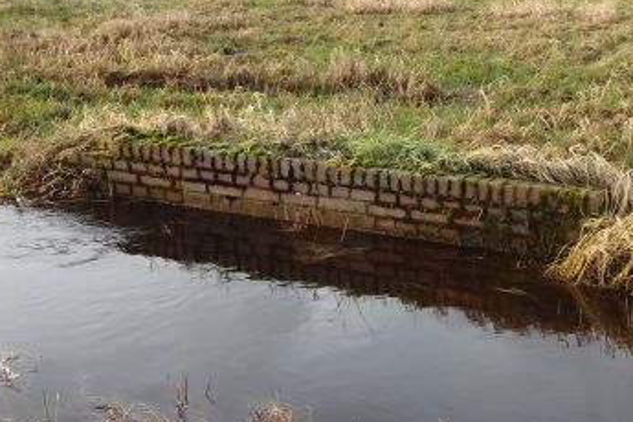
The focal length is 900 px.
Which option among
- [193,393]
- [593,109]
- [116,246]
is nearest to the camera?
[193,393]

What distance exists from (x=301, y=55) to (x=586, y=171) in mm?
7153

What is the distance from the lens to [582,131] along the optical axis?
27.2 ft

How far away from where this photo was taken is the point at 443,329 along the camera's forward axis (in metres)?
5.52

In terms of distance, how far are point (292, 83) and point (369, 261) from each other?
4853 mm

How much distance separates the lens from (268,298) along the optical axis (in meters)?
6.05

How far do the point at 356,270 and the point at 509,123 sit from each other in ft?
9.92

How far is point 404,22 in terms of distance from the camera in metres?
15.9

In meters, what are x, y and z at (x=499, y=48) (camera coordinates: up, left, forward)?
(2.45, -2.75, 13.19)

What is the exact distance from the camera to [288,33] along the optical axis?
14.8 meters

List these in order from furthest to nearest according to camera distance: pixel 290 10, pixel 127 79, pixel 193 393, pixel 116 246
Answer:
pixel 290 10, pixel 127 79, pixel 116 246, pixel 193 393

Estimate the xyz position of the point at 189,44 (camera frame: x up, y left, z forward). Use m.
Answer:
(2.37, 1.77, 13.06)

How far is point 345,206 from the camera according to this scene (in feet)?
23.1

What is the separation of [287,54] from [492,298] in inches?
307

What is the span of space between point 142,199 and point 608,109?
16.0ft

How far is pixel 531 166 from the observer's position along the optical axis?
6.58m

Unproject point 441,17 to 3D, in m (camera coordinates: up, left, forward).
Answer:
(3.63, -2.34, 16.55)

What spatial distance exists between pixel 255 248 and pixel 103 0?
43.5 ft

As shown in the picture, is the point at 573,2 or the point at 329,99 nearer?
the point at 329,99

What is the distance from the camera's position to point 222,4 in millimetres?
18187

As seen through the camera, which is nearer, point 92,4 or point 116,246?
point 116,246

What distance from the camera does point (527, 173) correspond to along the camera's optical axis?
6.59 meters

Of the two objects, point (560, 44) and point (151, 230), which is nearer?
point (151, 230)
